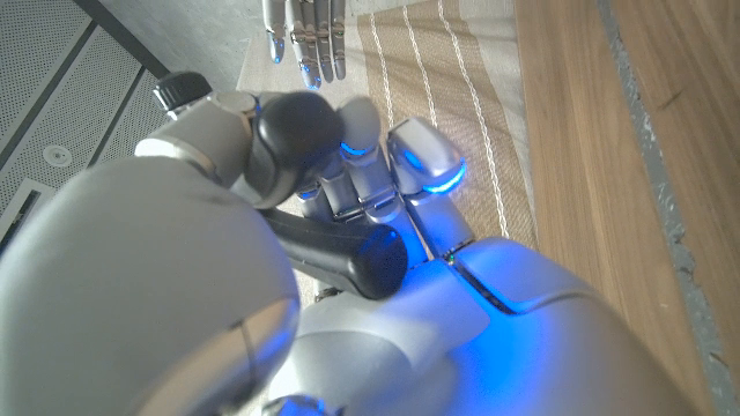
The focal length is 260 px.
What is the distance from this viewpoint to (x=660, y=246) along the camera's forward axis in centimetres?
23.4

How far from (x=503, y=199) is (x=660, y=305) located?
1.045 ft

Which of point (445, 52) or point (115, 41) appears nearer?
point (445, 52)

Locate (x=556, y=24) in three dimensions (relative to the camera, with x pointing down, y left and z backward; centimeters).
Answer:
(-32.7, -36.1, -48.6)

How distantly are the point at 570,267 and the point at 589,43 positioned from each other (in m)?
0.301

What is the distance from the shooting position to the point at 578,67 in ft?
1.308

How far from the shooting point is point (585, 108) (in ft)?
1.222

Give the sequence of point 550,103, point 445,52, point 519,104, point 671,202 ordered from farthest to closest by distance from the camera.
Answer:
point 445,52, point 519,104, point 550,103, point 671,202

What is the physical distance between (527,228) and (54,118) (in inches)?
74.90

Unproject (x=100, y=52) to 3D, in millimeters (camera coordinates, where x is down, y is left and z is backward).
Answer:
(-753, 1340, -1315)

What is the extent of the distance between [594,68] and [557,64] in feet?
0.431

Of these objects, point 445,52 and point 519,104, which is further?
point 445,52

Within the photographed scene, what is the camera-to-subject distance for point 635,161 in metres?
0.274

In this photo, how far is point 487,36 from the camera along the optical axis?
746mm

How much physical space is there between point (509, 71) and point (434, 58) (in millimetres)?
204

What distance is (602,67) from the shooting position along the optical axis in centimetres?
34.1

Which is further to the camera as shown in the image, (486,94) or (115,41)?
(115,41)

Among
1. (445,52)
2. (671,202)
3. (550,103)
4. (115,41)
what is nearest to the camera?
(671,202)

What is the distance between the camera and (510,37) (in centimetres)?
72.6

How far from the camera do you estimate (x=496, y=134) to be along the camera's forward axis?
1.978 feet

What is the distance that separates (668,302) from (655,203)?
8.2 centimetres

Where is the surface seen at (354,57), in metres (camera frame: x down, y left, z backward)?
(-0.455, 0.031, -0.816)

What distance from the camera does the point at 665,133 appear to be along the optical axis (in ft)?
0.797
